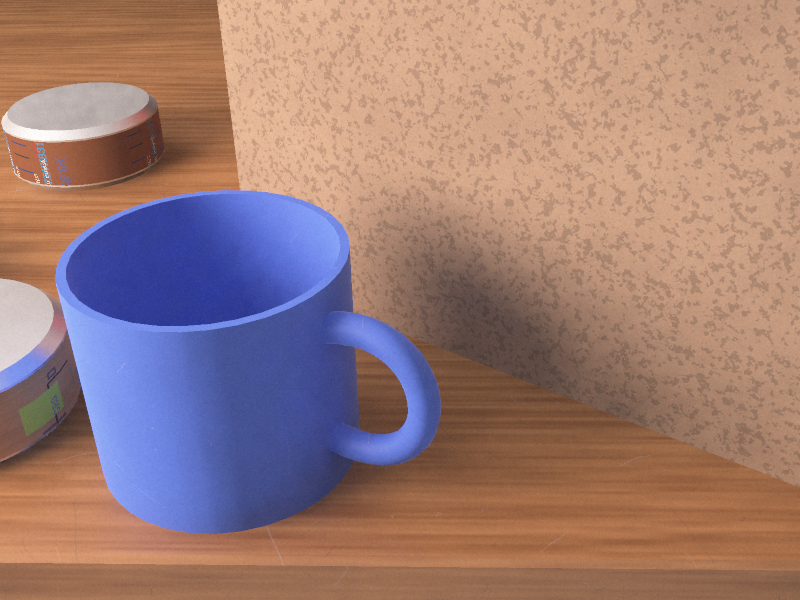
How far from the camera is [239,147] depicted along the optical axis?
0.400 m

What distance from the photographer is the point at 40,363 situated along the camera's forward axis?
323mm

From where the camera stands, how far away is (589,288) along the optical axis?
0.324 m

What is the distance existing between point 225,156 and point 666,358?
1.052 ft

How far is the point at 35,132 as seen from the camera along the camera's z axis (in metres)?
0.499

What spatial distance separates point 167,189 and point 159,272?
0.190 metres

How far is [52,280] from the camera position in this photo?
43.4cm

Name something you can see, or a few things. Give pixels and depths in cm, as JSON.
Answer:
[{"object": "can", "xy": [83, 136], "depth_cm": 49.8}]

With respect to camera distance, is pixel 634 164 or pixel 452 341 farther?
pixel 452 341

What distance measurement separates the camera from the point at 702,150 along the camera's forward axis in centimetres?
27.7

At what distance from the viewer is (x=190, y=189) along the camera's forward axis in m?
0.515

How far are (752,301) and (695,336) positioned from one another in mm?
24

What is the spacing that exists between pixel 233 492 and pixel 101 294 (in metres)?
0.084

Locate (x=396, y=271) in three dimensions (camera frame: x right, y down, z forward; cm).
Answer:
(-0.1, -1.1, 37.7)

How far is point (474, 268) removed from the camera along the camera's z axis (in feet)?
1.152

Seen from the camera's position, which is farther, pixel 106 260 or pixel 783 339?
pixel 106 260

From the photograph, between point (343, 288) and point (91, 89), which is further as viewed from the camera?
point (91, 89)

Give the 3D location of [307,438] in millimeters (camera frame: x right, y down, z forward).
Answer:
(-29, 43, 292)
